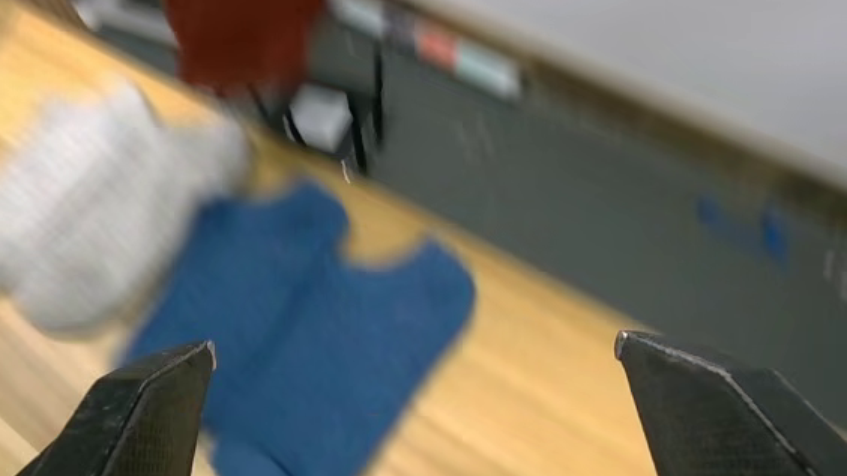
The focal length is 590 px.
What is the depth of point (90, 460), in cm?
6.5
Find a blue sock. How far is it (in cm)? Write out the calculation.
Pixel: (314, 409)
Edges: (284, 329), (395, 421)
Span in the image = √((395 - 284)² + (421 - 329)²) = 144 px
Actual span ≈ 7.4 cm
Distance from the camera = focal length · actual span / span in the image = 590 · 7.4 / 144 = 30.3 cm
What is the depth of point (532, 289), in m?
0.315
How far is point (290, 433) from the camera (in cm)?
28.5
